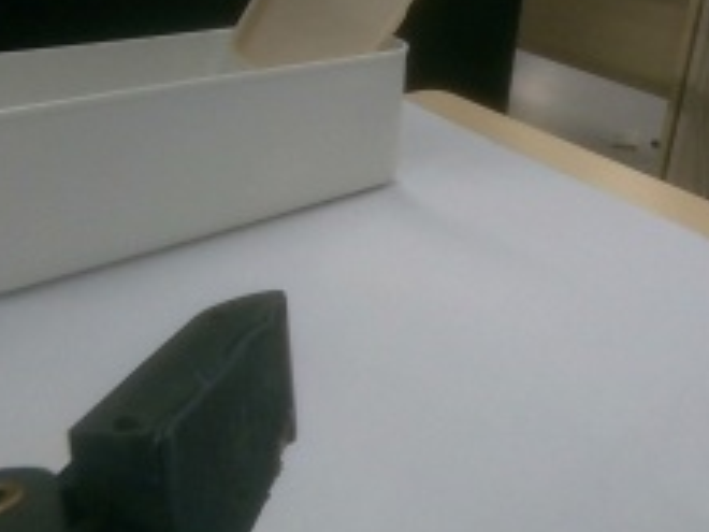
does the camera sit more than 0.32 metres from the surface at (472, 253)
yes

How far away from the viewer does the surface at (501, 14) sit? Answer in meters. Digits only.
1.40

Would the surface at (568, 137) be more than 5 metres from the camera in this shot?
no

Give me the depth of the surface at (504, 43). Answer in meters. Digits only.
1.45

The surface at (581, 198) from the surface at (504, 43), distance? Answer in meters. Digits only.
1.07

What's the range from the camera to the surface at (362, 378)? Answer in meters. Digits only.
0.32

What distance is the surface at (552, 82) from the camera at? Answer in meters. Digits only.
3.06

